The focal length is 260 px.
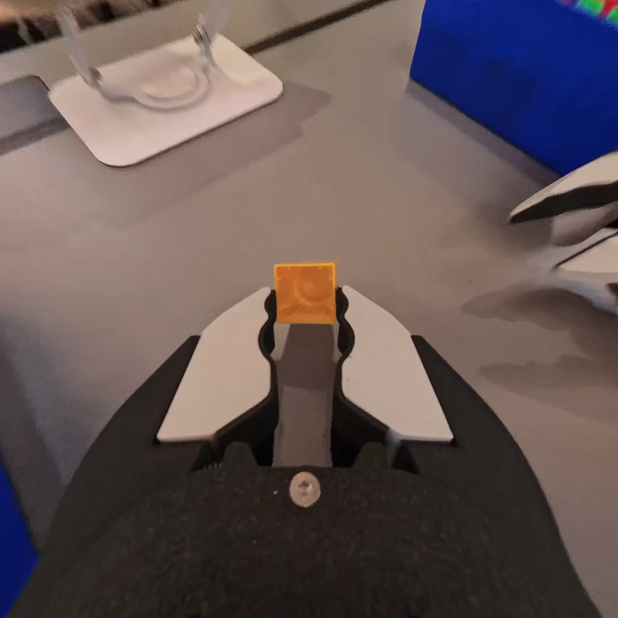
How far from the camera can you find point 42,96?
0.960ft

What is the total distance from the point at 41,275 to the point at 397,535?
291 mm

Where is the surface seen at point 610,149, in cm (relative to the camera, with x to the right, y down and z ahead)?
(27.0, -14.3, 23.3)

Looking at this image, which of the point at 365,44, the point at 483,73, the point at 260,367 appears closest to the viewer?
the point at 260,367

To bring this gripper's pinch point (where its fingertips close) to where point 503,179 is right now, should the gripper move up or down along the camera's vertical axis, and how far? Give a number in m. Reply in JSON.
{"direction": "up", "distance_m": 0.126}

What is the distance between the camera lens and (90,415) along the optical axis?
0.17 m

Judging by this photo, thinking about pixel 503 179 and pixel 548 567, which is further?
pixel 503 179

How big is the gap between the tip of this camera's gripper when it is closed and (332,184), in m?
0.17

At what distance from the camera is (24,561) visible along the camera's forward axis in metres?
0.13

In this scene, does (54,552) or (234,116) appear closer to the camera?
(54,552)

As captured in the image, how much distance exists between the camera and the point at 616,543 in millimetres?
154

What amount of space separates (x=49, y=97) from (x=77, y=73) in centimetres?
5.1

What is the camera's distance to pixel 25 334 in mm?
190

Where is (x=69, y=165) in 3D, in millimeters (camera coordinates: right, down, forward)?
(-235, -141, 255)

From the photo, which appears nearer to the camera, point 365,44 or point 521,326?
point 521,326

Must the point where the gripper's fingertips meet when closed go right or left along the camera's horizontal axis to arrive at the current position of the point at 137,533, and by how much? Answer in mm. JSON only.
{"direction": "left", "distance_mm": 28}

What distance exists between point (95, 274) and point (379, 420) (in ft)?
0.81

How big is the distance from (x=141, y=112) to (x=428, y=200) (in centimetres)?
32.1

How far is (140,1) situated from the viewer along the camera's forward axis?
1794 millimetres

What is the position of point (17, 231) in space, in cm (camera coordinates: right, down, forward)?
(-25.1, -6.7, 22.3)

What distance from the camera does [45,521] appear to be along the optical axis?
0.15 m

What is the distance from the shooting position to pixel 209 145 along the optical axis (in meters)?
0.27

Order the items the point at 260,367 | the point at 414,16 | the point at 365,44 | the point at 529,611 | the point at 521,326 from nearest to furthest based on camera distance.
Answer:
the point at 529,611
the point at 260,367
the point at 521,326
the point at 365,44
the point at 414,16

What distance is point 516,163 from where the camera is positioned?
281 mm

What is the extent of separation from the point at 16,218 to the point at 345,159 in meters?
0.31

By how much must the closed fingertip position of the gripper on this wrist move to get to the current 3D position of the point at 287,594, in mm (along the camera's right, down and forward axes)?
(-2, 51, -106)

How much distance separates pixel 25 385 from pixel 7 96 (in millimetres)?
343
